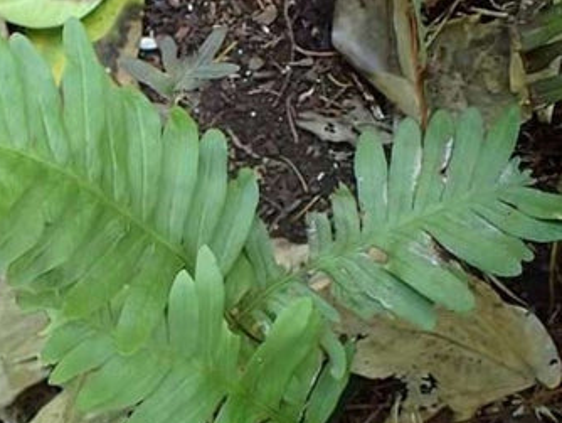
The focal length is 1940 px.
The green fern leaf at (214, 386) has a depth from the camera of 875 millimeters.
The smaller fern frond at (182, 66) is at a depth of 1006 millimeters.
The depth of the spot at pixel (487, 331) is 973 millimeters.
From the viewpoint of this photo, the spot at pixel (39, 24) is 1064 millimeters away.
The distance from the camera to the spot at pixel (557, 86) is 958 millimeters.
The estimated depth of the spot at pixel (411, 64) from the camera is 990 millimeters.
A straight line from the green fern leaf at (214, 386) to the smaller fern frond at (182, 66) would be 205 millimeters long.
